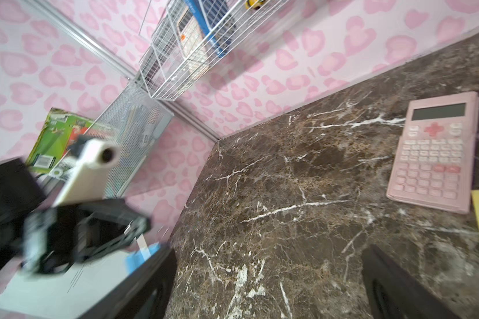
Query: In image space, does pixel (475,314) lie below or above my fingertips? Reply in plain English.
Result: Pixel (475,314) appears below the fingertips in the photo.
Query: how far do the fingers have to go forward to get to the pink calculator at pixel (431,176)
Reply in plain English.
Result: That'd be 0.15 m.
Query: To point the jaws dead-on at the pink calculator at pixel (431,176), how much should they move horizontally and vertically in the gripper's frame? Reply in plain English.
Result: You'd move 0.21 m right and 0.05 m down.
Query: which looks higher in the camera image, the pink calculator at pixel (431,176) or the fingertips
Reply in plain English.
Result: The pink calculator at pixel (431,176) is higher in the camera image.
